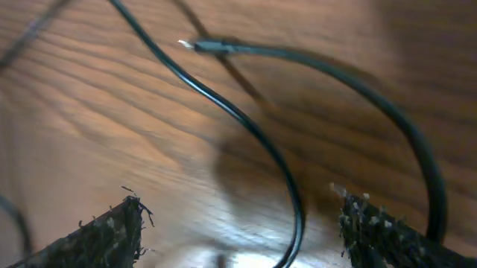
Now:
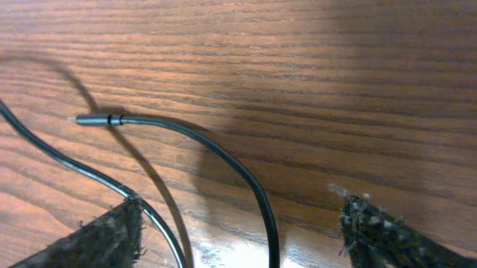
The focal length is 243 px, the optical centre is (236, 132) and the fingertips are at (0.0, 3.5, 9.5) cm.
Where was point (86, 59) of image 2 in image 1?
out of view
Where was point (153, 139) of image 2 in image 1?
[273, 76]
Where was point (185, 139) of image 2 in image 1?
[313, 78]
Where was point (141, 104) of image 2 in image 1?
[262, 36]
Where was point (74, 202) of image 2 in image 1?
[175, 133]
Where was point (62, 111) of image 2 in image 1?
[168, 37]
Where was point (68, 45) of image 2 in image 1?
out of view
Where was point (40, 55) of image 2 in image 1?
out of view
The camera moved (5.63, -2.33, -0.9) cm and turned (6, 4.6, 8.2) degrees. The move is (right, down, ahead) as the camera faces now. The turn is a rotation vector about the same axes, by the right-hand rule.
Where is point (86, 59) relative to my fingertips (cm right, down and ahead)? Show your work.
In image 1: out of view, so can't triangulate
Estimated depth ≈ 16.8 cm
Right of the camera ≈ -10.5 cm
Down from the camera ≈ -5.2 cm
Offset = (right, down, depth) - fingertips = (-10.5, -5.2, 16.8) - (0.0, 3.5, 9.5) = (-10.5, -8.7, 7.3) cm
Is that point where the fingertips would close? no
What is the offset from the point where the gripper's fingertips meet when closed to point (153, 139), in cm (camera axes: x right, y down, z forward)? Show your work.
In image 1: (273, 76)
Lens distortion: small
Without the rotation = (273, 76) rotated by (-6, -4.6, -8.2) degrees = (246, 99)
Disparity in x = 246 - 153 = 93 px
Pixels from centre = 246 - 236 = 10 px
Depth = (focal length * move right - pixels from centre * move ahead) / disparity = (243 * 5.63 - 10 * (-0.9)) / 93 = (1368.09 - (-9)) / 93 = 1377.09 / 93 = 14.8 cm
Right of the camera = (x - centre x) * depth / focal length = (153 - 236) * 14.8 / 243 = -5.1 cm
Down from the camera = (y - centre y) * depth / focal length = (139 - 132) * 14.8 / 243 = 0.4 cm
Offset = (right, down, depth) - fingertips = (-5.1, 0.4, 14.8) - (0.0, 3.5, 9.5) = (-5.1, -3.1, 5.3) cm
Is that point where the fingertips would close? no
